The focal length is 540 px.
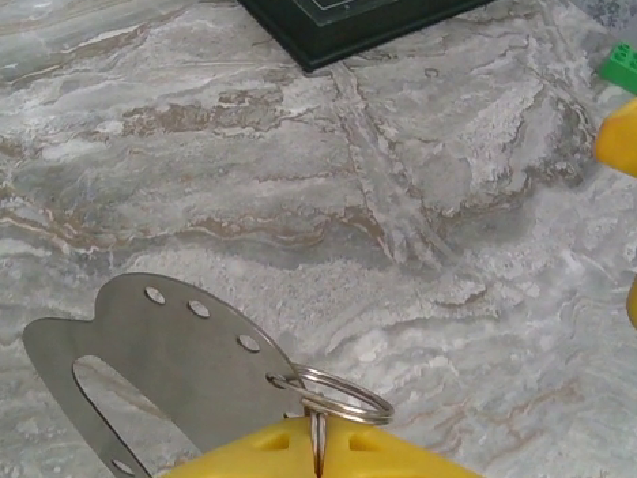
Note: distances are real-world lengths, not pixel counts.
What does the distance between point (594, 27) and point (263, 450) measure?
616 millimetres

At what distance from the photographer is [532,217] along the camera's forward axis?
399 mm

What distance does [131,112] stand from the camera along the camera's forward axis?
37.3 centimetres

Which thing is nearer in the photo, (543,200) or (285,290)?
(285,290)

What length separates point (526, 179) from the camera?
41.9 cm

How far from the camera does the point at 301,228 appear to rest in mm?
351

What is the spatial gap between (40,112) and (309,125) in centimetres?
18.7

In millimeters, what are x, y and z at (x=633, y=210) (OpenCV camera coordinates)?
(250, -23, 426)

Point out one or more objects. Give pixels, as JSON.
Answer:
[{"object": "keyring", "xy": [336, 399]}, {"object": "flat steel plate", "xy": [166, 358]}]

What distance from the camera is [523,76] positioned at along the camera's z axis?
0.488 metres

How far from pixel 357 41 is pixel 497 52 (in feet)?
0.471

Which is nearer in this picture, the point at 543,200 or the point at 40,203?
the point at 40,203

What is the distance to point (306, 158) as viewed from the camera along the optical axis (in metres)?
0.384

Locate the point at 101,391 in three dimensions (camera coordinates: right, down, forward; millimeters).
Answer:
(-112, 79, 272)

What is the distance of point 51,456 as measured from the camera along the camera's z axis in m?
0.251

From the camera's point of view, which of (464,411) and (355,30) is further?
(355,30)

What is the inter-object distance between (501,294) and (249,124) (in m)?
0.212

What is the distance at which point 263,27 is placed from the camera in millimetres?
448
